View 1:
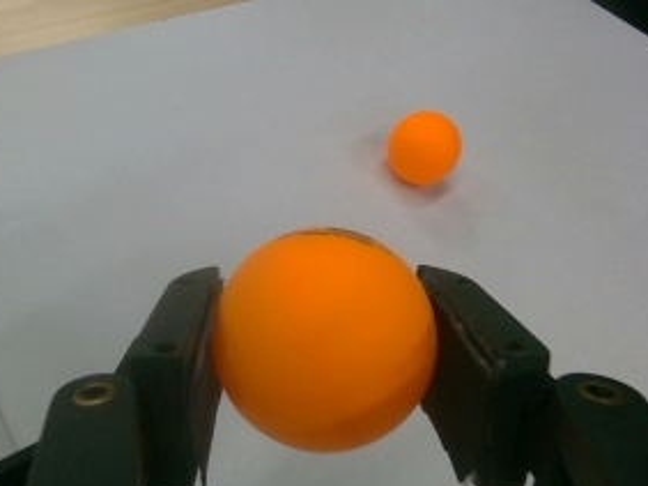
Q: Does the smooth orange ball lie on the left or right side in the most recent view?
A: right
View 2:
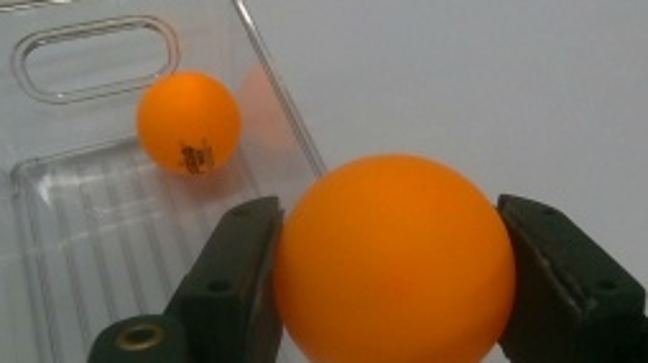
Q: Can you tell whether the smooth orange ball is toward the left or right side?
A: left
